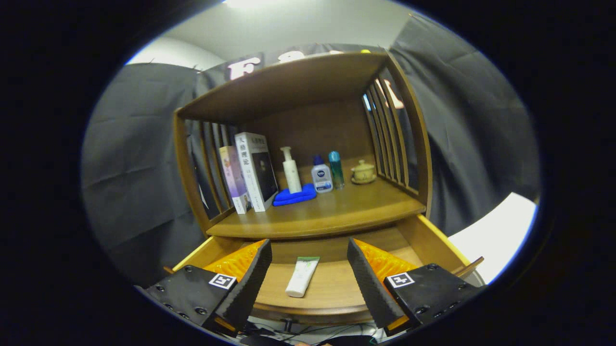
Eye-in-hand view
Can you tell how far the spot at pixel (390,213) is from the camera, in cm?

Estimated at 27.5 cm.

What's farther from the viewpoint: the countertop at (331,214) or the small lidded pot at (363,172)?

Probably the small lidded pot.

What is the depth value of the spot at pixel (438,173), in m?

0.780 m.

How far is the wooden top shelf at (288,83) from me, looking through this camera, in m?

The depth is 0.335 m.

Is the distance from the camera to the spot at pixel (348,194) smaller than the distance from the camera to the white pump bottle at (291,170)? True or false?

true

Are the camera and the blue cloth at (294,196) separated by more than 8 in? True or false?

true

